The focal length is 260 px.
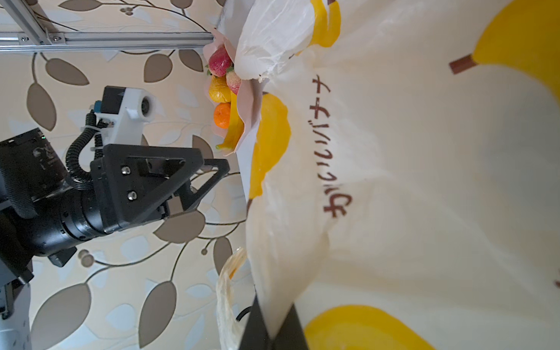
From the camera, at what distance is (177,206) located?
0.274 metres

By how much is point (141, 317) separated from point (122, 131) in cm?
63.8

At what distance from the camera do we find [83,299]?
657 millimetres

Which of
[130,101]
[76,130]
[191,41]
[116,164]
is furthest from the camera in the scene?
[191,41]

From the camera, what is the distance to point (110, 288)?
685 mm

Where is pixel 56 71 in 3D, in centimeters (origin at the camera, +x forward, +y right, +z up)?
(64.9, -60.8, 26.4)

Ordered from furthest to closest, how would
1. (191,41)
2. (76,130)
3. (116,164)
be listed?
(191,41)
(76,130)
(116,164)

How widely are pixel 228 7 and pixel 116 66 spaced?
0.382 meters

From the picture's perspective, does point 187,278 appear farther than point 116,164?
Yes

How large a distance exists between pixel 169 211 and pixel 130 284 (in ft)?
1.893

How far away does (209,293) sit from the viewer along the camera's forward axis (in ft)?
2.615

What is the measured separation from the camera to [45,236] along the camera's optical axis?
9.49 inches

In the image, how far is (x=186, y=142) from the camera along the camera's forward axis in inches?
31.04

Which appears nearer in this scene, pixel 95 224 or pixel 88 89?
pixel 95 224

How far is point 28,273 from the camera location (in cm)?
26.1

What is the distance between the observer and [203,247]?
0.796m

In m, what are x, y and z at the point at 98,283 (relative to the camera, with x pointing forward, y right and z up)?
(0.673, -0.474, -0.261)

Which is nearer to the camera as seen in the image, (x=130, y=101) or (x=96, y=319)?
(x=130, y=101)

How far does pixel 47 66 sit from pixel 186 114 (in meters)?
0.374

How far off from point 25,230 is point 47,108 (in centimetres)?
58.3

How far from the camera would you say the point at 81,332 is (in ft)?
2.140

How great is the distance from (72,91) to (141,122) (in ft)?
1.902

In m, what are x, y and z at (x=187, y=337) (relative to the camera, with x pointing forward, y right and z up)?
(0.765, -0.267, -0.430)
